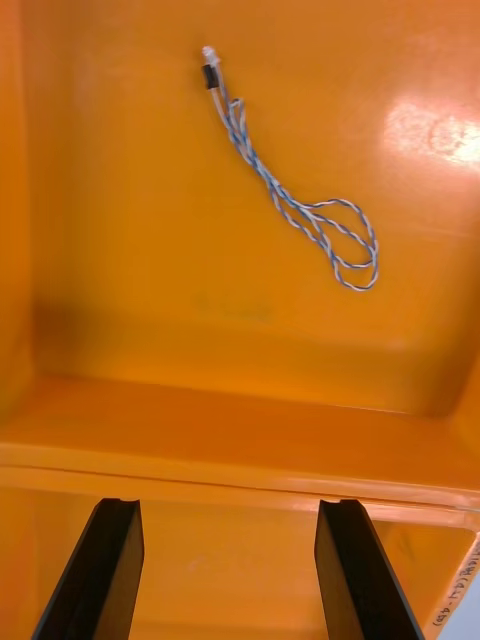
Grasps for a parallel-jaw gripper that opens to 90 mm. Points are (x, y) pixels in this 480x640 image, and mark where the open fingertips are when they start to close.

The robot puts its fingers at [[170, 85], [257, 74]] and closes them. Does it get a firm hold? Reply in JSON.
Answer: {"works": true}

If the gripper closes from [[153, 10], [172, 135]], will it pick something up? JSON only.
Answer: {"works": false, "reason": "misses"}

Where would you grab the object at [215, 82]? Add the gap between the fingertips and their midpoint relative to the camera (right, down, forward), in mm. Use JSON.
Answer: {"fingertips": [[160, 65], [260, 88]], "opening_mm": 52, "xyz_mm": [-10, -125, 201]}

